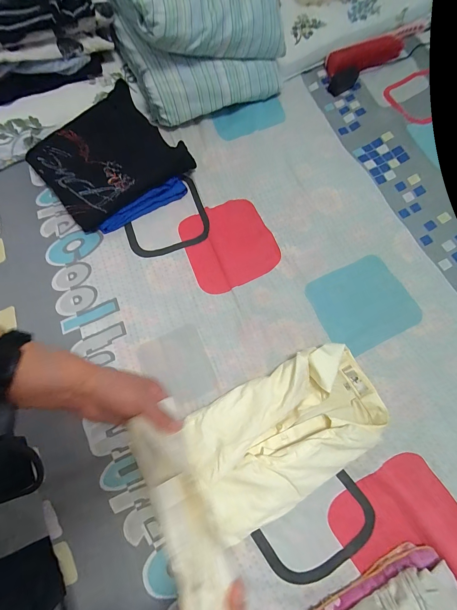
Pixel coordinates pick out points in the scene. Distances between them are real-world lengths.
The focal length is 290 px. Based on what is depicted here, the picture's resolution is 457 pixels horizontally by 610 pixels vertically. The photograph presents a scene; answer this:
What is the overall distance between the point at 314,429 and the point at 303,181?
54.7cm

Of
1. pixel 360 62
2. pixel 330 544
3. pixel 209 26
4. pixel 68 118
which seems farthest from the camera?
pixel 360 62

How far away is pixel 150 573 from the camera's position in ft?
1.405

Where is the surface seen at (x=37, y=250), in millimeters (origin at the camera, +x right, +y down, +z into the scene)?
(-399, -114, 610)

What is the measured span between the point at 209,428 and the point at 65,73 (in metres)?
0.819

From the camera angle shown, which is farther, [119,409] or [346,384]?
[346,384]

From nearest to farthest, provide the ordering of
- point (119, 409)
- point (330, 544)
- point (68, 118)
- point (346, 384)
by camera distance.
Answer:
point (119, 409) → point (330, 544) → point (346, 384) → point (68, 118)

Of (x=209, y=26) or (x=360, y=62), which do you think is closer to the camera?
(x=209, y=26)

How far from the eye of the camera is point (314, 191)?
691 millimetres

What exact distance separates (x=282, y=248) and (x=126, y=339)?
374 mm

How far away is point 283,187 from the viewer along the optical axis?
0.692 m

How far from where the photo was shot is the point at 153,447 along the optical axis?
0.305 m

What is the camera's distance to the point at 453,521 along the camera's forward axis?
1.490ft

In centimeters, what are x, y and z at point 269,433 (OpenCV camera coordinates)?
(7.0, 21.8, 49.3)

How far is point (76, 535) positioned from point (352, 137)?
102.1 centimetres

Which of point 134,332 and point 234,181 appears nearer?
point 134,332

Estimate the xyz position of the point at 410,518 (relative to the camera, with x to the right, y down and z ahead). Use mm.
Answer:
(285, 334, 456)

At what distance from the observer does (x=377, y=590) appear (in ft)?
1.335

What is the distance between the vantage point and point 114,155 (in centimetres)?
63.5

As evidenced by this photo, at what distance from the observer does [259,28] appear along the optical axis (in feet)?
2.183

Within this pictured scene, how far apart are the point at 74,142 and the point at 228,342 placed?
1.806 ft

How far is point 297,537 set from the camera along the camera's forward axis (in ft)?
1.472

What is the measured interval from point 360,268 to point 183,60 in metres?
0.596
